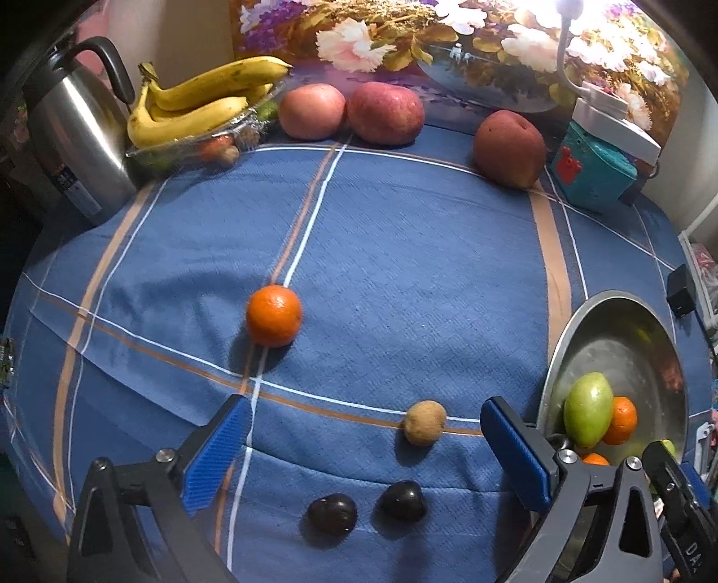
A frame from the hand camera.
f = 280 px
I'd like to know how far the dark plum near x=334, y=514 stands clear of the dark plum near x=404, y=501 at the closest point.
0.013 m

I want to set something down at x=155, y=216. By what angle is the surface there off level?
0 deg

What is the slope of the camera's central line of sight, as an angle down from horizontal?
64 deg

